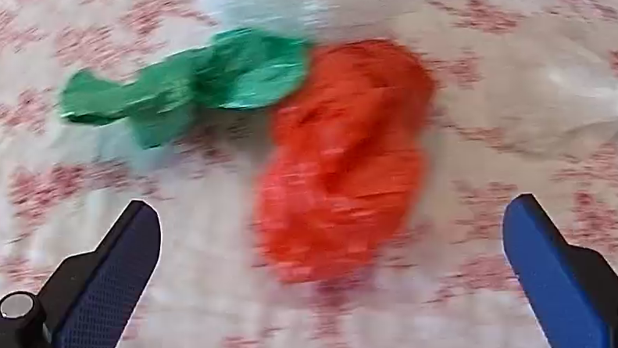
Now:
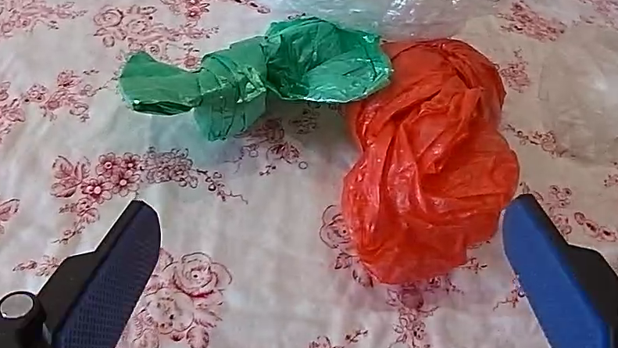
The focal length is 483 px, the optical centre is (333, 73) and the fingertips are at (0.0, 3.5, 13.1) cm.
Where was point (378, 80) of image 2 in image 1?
[293, 85]
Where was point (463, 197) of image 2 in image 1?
[362, 196]
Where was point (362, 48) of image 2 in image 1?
[288, 54]
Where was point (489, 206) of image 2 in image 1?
[390, 205]
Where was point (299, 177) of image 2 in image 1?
[228, 180]
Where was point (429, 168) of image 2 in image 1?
[327, 168]
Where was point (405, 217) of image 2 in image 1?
[306, 216]
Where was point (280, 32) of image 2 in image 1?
[214, 43]
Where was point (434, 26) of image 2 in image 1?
[357, 28]
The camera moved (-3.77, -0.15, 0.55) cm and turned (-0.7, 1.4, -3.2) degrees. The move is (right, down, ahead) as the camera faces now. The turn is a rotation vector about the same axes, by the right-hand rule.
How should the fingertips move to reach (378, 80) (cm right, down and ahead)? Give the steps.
Same point in image 1: (293, 85)
Lens distortion: small
Without the rotation = (293, 85) rotated by (0.7, -1.4, 3.2) degrees = (281, 77)
Parallax in x = 281 - 378 = -97 px
Pixels from centre = 281 - 333 = -52 px
Depth = (focal length · move right - pixels from centre · move ahead) / parallax = (483 · (-3.77) - (-52) · 0.55) / (-97) = (-1820.91 - (-28.6)) / (-97) = -1792.31 / (-97) = 18.5 cm
Right of the camera = (x - centre x) · depth / focal length = (378 - 333) · 18.5 / 483 = 1.7 cm
Down from the camera = (y - centre y) · depth / focal length = (80 - 73) · 18.5 / 483 = 0.3 cm
Offset = (right, down, depth) - fingertips = (1.7, 0.3, 18.5) - (0.0, 3.5, 13.1) = (1.7, -3.2, 5.4) cm
Would the fingertips close on that exact spot? no
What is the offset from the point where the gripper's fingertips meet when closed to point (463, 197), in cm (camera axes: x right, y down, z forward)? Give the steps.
Same point in image 1: (362, 196)
Lens distortion: small
Without the rotation = (362, 196) rotated by (0.7, -1.4, 3.2) degrees = (343, 191)
Parallax in x = 343 - 463 = -120 px
Pixels from centre = 343 - 333 = 10 px
Depth = (focal length · move right - pixels from centre · move ahead) / parallax = (483 · (-3.77) - 10 · 0.55) / (-120) = (-1820.91 - 5.5) / (-120) = -1826.41 / (-120) = 15.2 cm
Right of the camera ≈ 4.3 cm
Down from the camera ≈ 4.1 cm
Offset = (right, down, depth) - fingertips = (4.3, 4.1, 15.2) - (0.0, 3.5, 13.1) = (4.3, 0.6, 2.1) cm
Would the fingertips close on that exact spot? no
